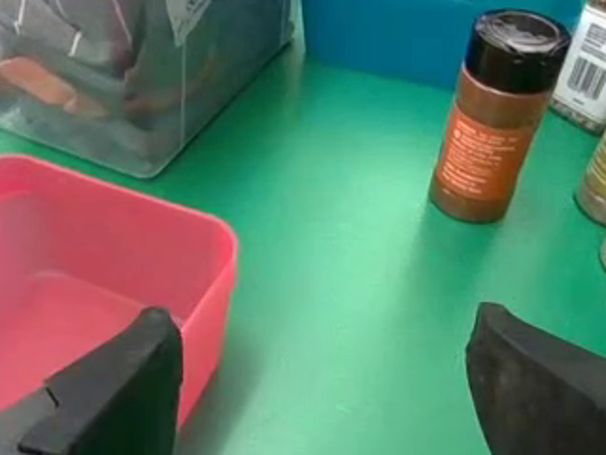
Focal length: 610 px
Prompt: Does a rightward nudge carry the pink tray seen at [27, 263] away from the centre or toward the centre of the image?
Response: toward the centre

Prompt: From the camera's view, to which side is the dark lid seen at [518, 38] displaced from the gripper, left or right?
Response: right

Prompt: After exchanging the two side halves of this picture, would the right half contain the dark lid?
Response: no

